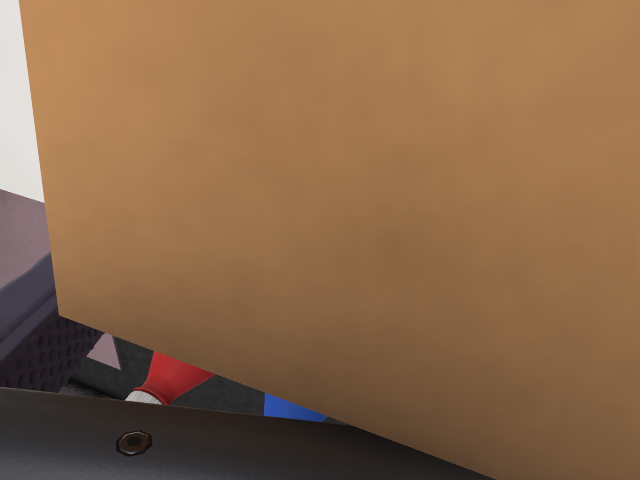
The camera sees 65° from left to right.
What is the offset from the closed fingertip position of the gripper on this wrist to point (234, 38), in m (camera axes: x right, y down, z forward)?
(-0.009, -0.026, -0.154)

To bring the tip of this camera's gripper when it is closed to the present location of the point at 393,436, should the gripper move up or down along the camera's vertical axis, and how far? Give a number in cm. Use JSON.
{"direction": "down", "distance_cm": 2.3}

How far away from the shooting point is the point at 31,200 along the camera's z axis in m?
1.827

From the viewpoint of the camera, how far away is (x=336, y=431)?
0.076 metres

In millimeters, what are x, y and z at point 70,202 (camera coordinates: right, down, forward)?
(-36, -5, 73)

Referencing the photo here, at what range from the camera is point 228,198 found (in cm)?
6.3

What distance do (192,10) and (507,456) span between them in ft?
0.219

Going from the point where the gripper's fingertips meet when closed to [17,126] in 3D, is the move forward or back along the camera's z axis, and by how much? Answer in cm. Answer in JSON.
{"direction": "forward", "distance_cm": 34.8}

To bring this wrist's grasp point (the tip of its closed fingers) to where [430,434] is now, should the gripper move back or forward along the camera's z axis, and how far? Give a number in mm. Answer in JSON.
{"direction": "back", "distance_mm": 140}

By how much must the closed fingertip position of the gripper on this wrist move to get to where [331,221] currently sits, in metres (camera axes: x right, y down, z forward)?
(0.002, -0.007, -0.148)

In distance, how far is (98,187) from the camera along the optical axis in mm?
70

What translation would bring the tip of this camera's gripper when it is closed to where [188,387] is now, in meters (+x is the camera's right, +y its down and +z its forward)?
(-0.103, 0.111, 0.183)

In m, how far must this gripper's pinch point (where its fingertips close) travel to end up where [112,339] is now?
2.206

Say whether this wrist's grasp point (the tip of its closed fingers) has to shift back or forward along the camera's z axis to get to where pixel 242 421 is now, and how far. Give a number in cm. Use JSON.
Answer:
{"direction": "back", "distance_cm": 13.3}

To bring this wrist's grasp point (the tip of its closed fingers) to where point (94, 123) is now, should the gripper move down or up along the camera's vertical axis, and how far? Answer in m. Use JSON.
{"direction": "up", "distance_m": 0.020}

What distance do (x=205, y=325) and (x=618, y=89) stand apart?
0.059m

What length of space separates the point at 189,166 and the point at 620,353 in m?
0.055

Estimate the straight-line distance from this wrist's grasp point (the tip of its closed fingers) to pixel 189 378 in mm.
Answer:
231

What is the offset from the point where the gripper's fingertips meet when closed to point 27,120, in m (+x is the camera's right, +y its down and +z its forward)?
(-0.319, -0.135, 0.337)

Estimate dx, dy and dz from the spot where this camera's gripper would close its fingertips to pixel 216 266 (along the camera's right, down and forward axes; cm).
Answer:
(-1.4, -0.1, -14.0)
